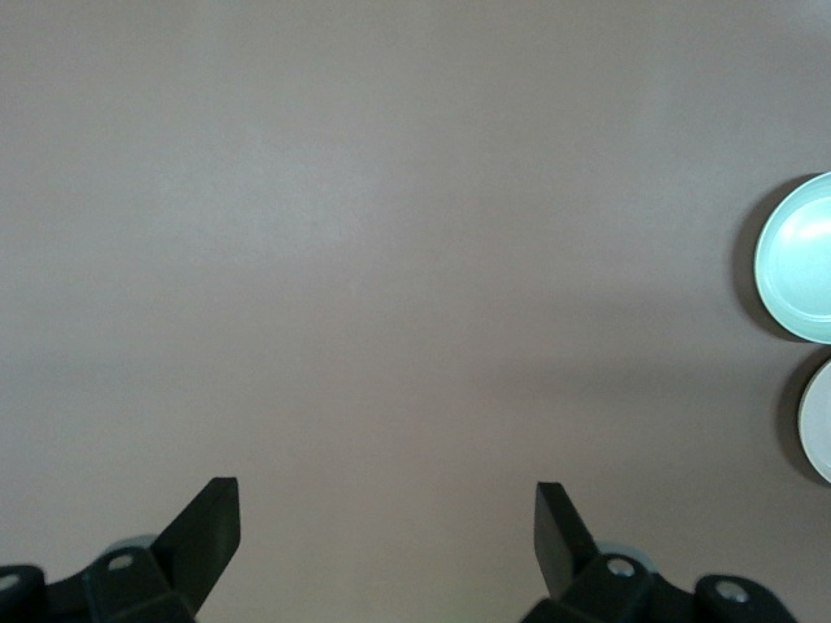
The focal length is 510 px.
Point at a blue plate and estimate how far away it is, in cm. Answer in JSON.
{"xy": [795, 240], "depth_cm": 57.8}
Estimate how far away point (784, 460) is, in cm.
62.2
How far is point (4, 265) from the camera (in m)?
0.634
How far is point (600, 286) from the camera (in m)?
0.603
